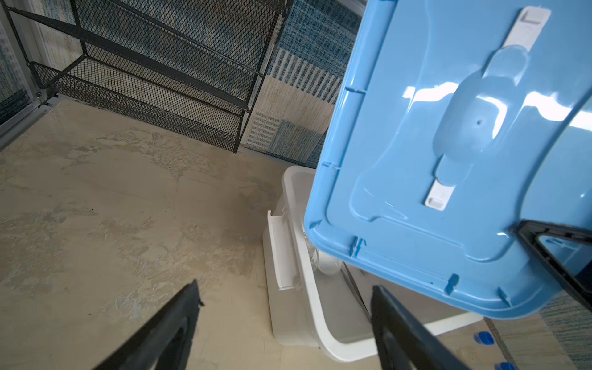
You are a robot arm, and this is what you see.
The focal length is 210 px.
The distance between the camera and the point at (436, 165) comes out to 18.0 cm.
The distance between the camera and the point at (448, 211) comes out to 18.9 cm.
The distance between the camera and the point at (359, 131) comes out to 18.5 cm.
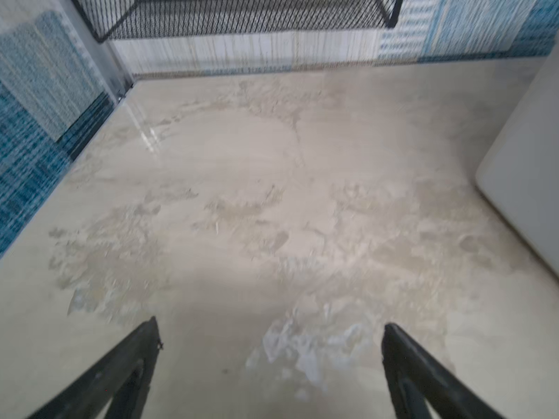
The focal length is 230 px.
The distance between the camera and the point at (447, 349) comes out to 14.0 cm.
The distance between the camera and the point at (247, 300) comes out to 16.0 cm.
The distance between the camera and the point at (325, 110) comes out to 29.1 cm.
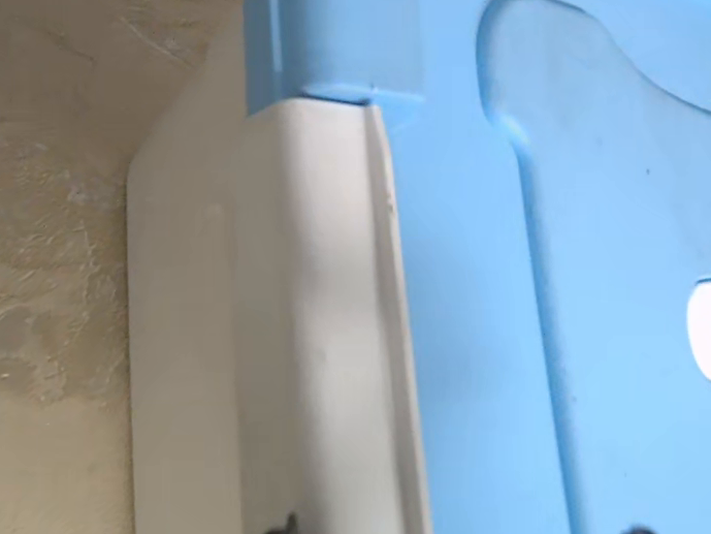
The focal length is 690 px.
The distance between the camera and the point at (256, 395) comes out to 12.1 cm.
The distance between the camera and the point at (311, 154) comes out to 11.7 cm.
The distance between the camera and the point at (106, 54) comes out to 28.6 cm.
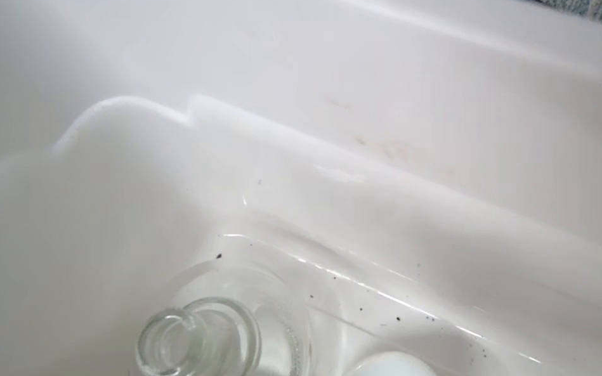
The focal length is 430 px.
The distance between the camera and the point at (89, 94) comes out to 17.4 cm.
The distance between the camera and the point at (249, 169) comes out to 18.1 cm.
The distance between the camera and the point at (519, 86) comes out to 7.9 cm.
